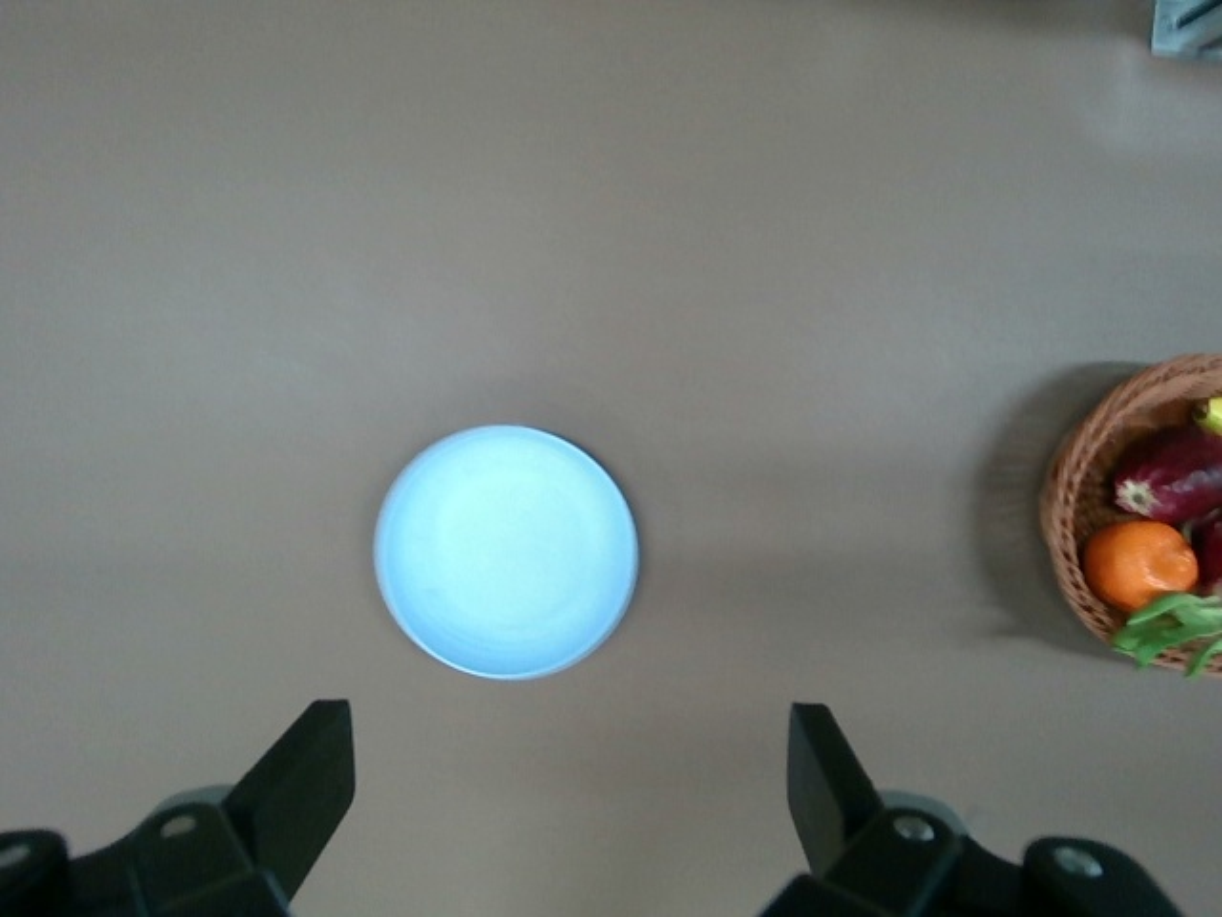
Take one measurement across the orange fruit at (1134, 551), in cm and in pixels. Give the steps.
Actual size ≈ 6.1 cm
Opposite edges: (1123, 522), (1152, 599)
Size in pixels = √((1152 − 1123)² + (599 − 522)²) = 82 px
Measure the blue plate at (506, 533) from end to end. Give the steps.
Actual size ≈ 20.2 cm
Opposite edges: (375, 552), (636, 552)
Size in pixels = 636 − 375 = 261 px
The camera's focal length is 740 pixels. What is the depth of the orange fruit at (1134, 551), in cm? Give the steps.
Distance = focal length × actual size / size in pixels = 740 × 6.1 / 82 = 55.0 cm
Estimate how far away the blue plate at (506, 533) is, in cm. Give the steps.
Distance = focal length × actual size / size in pixels = 740 × 20.2 / 261 = 57.3 cm
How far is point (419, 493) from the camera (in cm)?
57.3
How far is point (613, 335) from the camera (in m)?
0.588
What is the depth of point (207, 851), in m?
0.098
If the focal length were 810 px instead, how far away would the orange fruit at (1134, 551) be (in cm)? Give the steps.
Distance = focal length × actual size / size in pixels = 810 × 6.1 / 82 = 60.3 cm
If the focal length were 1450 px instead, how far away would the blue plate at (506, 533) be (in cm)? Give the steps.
Distance = focal length × actual size / size in pixels = 1450 × 20.2 / 261 = 112.2 cm
